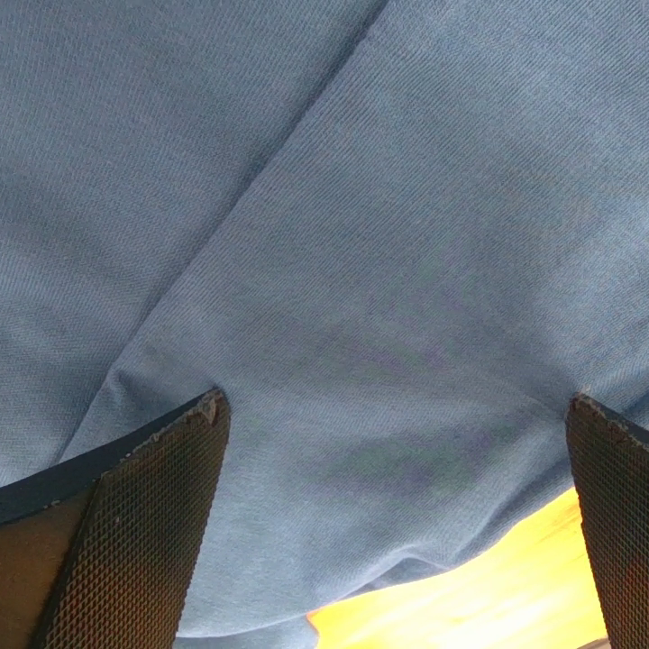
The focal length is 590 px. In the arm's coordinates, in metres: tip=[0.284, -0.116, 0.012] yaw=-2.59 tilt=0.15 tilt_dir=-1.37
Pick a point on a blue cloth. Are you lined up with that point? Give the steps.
Blue cloth: pixel (415, 214)
Where the gripper would land: (394, 401)
Offset right in the picture ≈ 0.004 m
Offset up in the picture ≈ 0.053 m
Picture right, in the arm's axes = (cos(yaw), sin(yaw)) = (cos(-2.59), sin(-2.59)) = (-0.852, -0.524)
Picture up, in the arm's axes = (-sin(yaw), cos(yaw)) = (0.524, -0.852)
Move = offset right × picture right + offset up × picture up = 0.004 × (-0.852, -0.524) + 0.053 × (0.524, -0.852) = (0.024, -0.047) m
Target = tip + move = (0.284, -0.116) + (0.024, -0.047) = (0.308, -0.163) m
Length of the move = √(0.024² + (-0.047)²) = 0.053 m
Lined up (within 0.02 m)? 0.053 ≥ 0.02, so no
